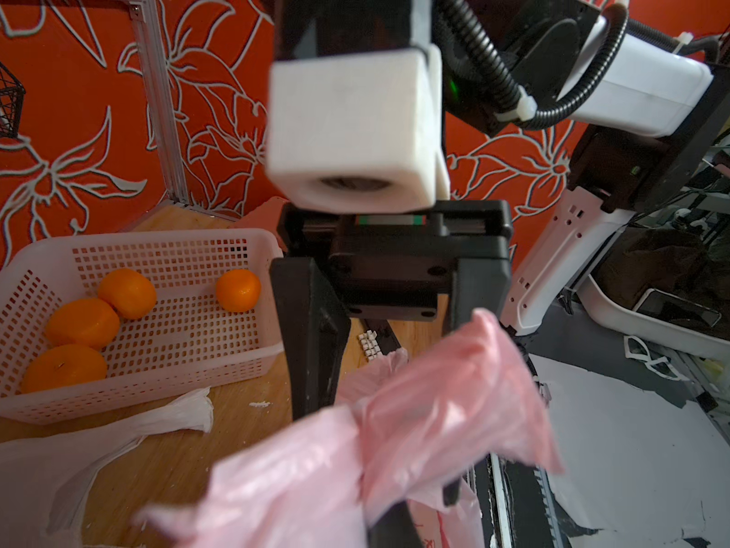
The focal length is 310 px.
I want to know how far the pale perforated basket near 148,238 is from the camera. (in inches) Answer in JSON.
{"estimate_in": 19.7}
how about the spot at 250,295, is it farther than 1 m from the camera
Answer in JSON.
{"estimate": false}
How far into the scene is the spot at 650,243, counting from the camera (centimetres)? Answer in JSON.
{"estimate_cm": 69.1}
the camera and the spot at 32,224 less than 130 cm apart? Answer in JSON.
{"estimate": true}
